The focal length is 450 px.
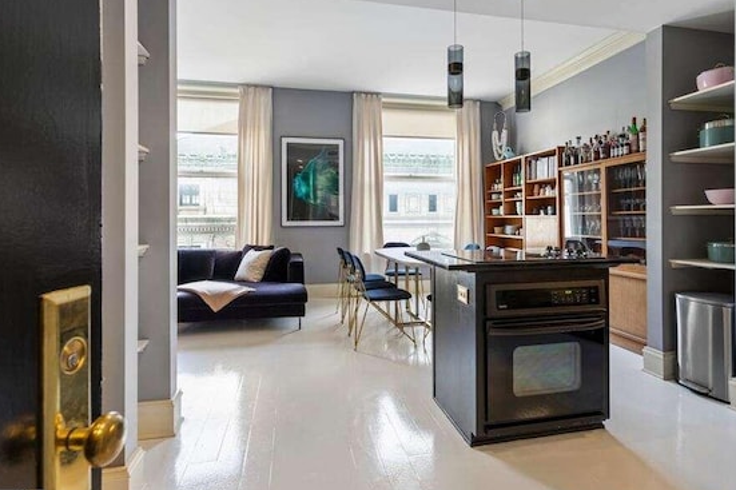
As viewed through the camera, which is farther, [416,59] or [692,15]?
[416,59]

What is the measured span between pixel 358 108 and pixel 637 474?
18.1 ft

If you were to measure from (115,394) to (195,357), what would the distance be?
216 centimetres

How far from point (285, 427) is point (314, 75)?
4.51m

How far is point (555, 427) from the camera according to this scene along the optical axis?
235 centimetres

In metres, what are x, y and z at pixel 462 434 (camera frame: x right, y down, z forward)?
(0.50, 1.00, 2.38)

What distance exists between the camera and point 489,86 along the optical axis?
19.8 ft

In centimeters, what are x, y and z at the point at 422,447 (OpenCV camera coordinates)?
(28, 102, 228)

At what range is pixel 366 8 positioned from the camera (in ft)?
12.5

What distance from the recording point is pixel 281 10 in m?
3.85

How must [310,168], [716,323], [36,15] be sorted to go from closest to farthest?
[36,15], [716,323], [310,168]

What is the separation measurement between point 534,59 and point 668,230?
2.74 m

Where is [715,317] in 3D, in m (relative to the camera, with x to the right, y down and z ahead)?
(2.23, 0.46, 2.81)

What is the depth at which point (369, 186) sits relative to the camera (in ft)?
21.4

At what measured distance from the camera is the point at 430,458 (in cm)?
218

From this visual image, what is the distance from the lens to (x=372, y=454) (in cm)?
224

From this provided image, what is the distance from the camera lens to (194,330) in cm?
477

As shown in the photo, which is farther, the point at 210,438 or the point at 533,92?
the point at 533,92

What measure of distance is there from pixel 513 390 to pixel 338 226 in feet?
15.0

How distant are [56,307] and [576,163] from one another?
4898 millimetres

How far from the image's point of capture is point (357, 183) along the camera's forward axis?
6480 millimetres

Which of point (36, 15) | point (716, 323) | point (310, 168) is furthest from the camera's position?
point (310, 168)
